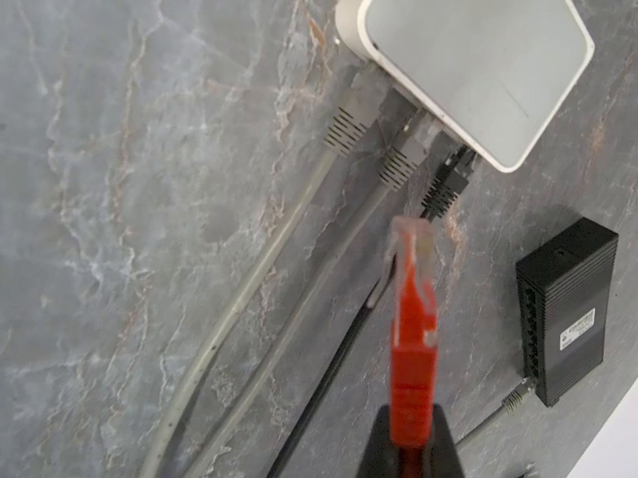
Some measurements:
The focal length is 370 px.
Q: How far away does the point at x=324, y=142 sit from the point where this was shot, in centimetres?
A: 14.1 centimetres
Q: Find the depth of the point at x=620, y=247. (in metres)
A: 0.267 metres
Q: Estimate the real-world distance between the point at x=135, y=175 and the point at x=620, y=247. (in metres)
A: 0.337 metres
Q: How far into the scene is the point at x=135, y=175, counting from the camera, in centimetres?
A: 14.2 centimetres
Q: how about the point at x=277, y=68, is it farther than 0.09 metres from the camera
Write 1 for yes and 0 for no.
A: 1
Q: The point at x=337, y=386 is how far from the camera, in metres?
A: 0.225 metres
